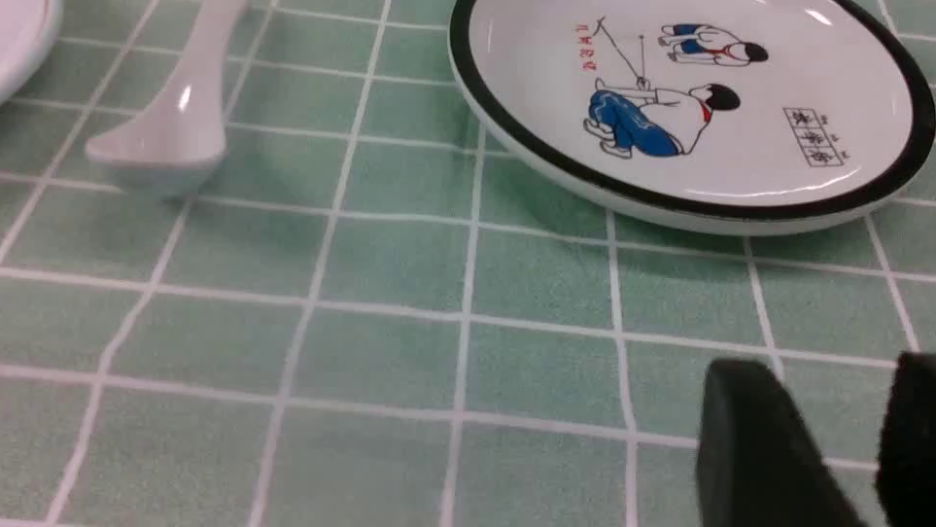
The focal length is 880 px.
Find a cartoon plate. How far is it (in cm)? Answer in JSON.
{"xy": [468, 61], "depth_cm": 34.1}
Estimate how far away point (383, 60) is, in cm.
37.5
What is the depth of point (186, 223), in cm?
29.4
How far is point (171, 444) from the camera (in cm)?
23.6
